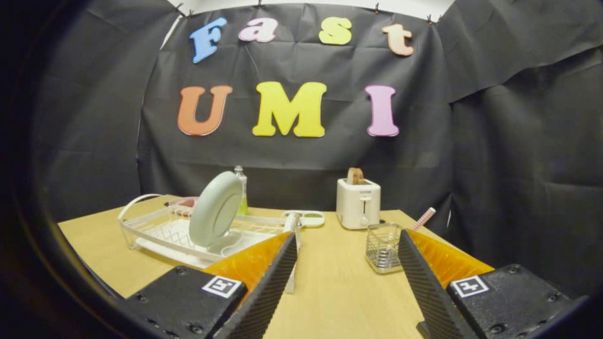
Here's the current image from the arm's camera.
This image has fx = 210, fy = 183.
Q: Please give distance of the round pale green plate at (x=215, y=208) from the white two-slot toaster at (x=359, y=202). (Unit: m) Roughly is fine. Number only.
A: 0.44
Q: what is distance of the white two-slot toaster at (x=359, y=202) to the camera
(Unit: m) Roughly is fine. Number only.
A: 0.64
Q: closer to camera: the pale cap at (x=239, y=169) or the round pale green plate at (x=215, y=208)?
A: round pale green plate
Q: How much extra depth does the surface at (x=317, y=214) have over the surface at (x=393, y=287) (m)? Roughly is fine. Number only.
A: 0.51
Q: Now find how far the pale cap at (x=239, y=169) is from the surface at (x=511, y=45). (Unit: m) Roughly is fine. Number only.
A: 1.20
Q: Need the closer of the surface at (x=455, y=133) and the surface at (x=511, y=45) to the camera.
A: surface at (x=511, y=45)
Q: Along the viewing direction, how far away is the surface at (x=349, y=104) (m)? Roughly is fine. Number only.
A: 0.98
